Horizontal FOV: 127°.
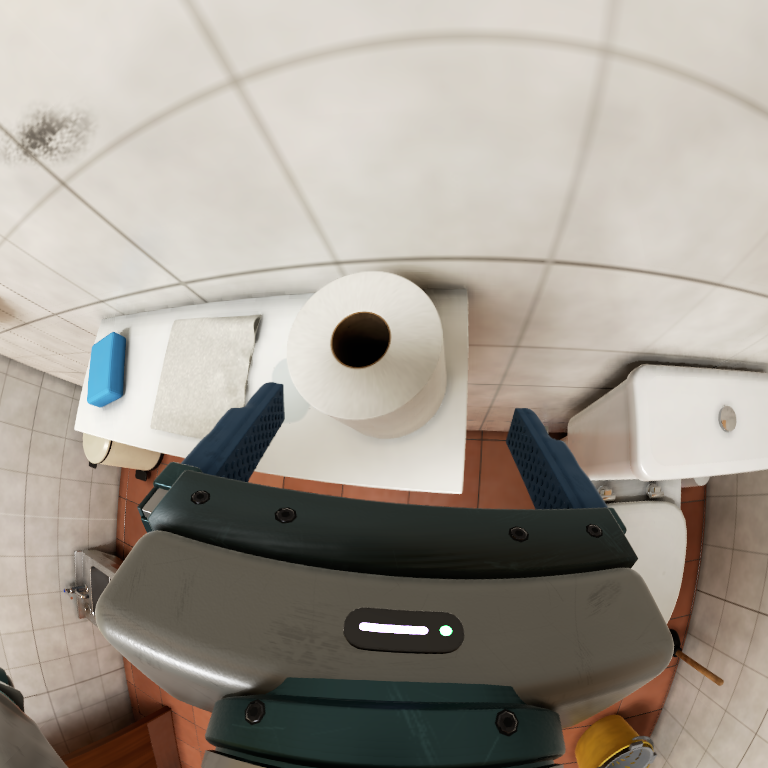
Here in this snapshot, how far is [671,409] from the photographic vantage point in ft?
1.270

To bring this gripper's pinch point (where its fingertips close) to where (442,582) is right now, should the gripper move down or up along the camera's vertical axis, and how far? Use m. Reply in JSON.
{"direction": "down", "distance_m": 0.022}

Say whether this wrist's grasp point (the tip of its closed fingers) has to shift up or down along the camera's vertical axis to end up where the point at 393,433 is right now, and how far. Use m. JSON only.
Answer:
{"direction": "down", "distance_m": 0.026}

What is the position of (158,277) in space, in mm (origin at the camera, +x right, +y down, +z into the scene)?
(-271, -128, 342)

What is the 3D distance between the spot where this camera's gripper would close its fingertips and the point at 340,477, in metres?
0.168

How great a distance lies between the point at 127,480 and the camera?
1.473 m

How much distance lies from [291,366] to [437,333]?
10.3 centimetres

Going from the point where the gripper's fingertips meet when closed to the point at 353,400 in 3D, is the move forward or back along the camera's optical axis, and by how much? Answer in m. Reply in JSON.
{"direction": "forward", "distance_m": 0.058}

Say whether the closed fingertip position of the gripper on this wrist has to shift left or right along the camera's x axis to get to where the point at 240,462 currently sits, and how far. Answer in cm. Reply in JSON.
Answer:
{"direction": "left", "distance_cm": 5.7}

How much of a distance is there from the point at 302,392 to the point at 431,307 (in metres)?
0.105

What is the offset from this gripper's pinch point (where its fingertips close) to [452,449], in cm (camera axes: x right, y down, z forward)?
(5.3, 4.3, 13.2)

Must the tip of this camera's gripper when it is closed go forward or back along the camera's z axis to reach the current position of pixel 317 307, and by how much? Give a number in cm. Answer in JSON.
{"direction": "forward", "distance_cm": 8.4}

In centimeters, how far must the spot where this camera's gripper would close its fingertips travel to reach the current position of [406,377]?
5.9

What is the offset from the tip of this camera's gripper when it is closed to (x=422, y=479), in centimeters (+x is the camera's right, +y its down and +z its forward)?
(2.7, 6.9, 13.0)

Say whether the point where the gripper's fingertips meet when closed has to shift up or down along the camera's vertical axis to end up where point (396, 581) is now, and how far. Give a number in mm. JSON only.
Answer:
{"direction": "down", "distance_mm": 21}

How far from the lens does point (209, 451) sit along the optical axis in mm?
103

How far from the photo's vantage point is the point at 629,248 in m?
0.228

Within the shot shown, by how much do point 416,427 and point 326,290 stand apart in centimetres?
13.7

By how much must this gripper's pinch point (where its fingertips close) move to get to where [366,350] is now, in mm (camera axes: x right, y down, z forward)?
(-22, -43, 135)

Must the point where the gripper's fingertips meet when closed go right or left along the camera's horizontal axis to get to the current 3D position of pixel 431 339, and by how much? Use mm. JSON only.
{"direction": "right", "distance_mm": 24}
